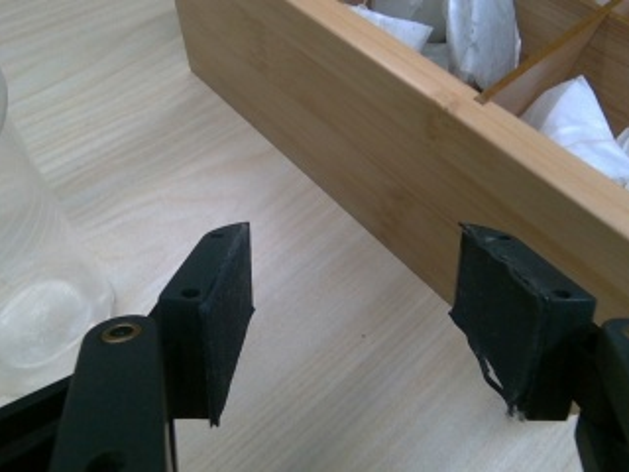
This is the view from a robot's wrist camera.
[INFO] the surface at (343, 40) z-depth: 12.5 centimeters
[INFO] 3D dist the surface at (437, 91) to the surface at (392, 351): 8.8 centimeters
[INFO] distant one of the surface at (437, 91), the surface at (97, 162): The surface at (97, 162)
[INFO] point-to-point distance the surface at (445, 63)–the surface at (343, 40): 3.8 centimeters
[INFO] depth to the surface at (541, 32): 15.5 centimeters
